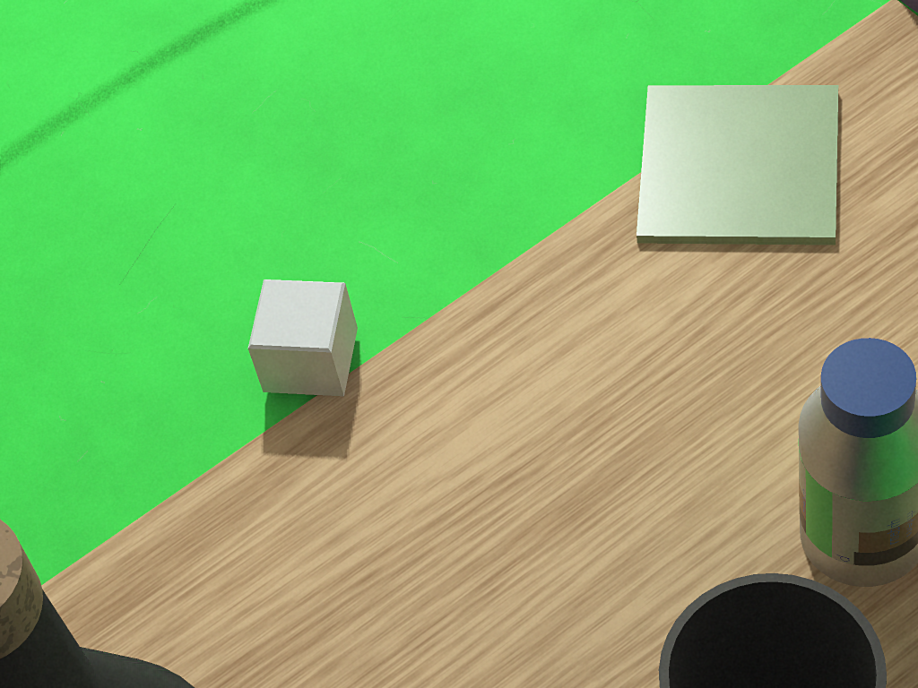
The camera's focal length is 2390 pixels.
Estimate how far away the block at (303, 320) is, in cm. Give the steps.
Actual size ≈ 4.3 cm
Edge pixels: (300, 394), (305, 281)
Size in pixels = sqrt((305 - 300)^2 + (394 - 281)^2) = 113 px
Depth = focal length * actual size / size in pixels = 2390 * 4.3 / 113 = 90.9 cm
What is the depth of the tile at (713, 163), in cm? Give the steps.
Actual size ≈ 7.6 cm
Edge pixels: (642, 163), (836, 165)
Size in pixels = sqrt((836 - 642)^2 + (165 - 163)^2) = 194 px
Depth = focal length * actual size / size in pixels = 2390 * 7.6 / 194 = 93.6 cm
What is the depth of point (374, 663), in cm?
83.4
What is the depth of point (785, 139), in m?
0.938
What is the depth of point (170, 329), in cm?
93.1
